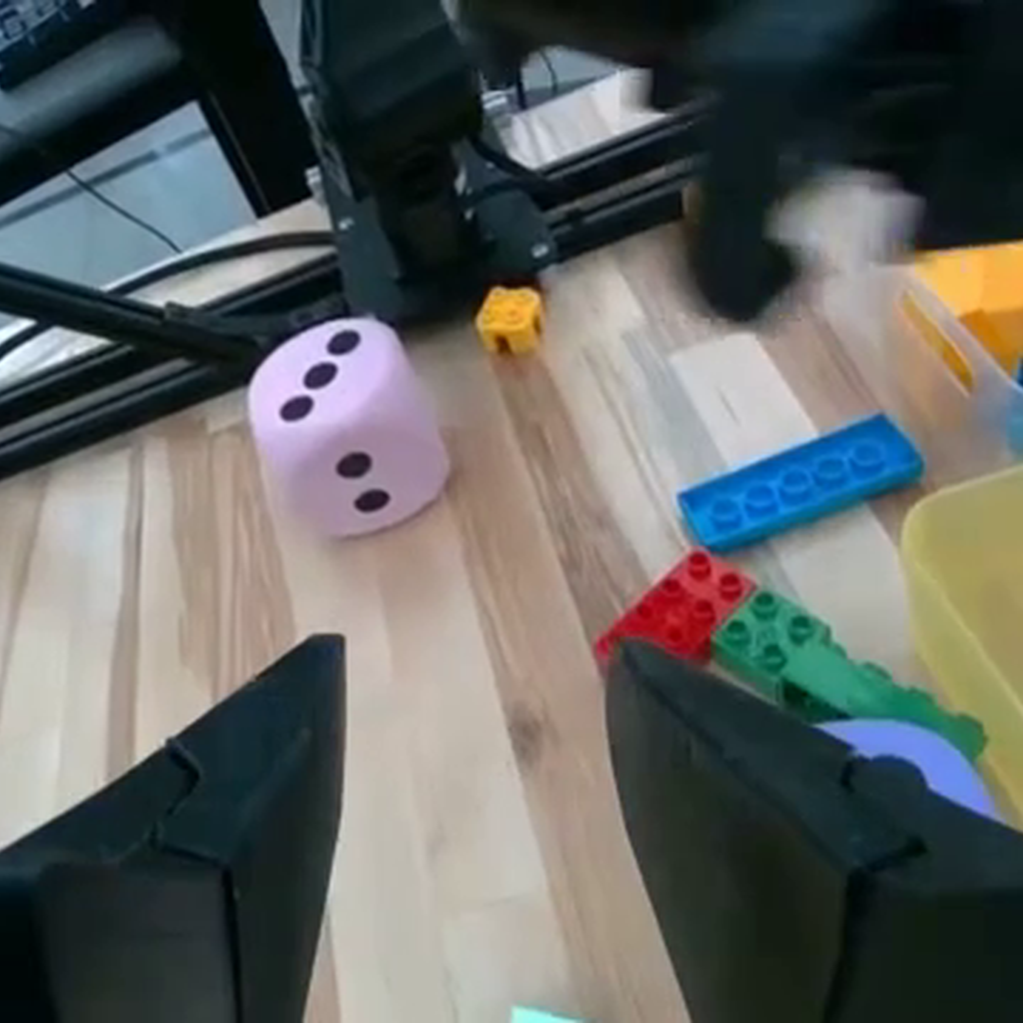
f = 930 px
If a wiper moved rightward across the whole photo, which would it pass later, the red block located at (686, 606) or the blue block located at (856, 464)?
The blue block.
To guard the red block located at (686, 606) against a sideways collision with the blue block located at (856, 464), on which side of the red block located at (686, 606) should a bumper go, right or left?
Right.
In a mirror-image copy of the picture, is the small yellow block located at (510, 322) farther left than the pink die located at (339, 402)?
Yes.
